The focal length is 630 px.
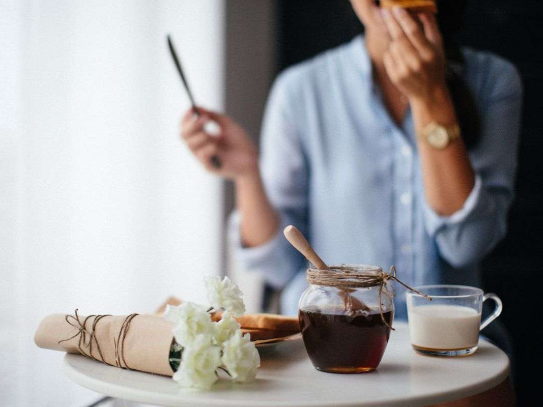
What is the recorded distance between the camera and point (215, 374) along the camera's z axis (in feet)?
1.90

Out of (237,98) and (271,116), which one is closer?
(271,116)

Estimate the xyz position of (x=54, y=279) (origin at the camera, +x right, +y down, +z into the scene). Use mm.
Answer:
(-354, 124, 1027)

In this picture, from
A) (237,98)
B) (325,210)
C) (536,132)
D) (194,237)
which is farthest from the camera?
(536,132)

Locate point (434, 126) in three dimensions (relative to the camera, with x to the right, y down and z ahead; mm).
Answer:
(286, -135, 1091)

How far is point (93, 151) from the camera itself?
3.88 feet

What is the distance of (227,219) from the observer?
92.9 inches

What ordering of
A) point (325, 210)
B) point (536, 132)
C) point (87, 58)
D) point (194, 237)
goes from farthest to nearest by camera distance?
1. point (536, 132)
2. point (194, 237)
3. point (325, 210)
4. point (87, 58)

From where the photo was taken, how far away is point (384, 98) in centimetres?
142

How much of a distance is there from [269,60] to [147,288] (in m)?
1.51

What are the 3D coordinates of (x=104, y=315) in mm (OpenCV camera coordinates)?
(-185, 124, 696)

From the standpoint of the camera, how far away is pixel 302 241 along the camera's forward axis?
67 cm

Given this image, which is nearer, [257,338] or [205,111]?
[257,338]

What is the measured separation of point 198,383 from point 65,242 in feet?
1.90

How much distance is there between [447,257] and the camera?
1.28m

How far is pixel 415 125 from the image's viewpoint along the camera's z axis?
1119 millimetres

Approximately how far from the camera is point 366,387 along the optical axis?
595mm

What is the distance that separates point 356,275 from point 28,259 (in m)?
0.55

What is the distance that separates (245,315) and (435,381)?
249mm

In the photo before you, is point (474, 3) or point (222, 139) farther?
point (474, 3)

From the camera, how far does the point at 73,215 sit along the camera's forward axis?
109 centimetres

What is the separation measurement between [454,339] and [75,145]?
0.72 meters

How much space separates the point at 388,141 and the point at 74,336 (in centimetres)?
88
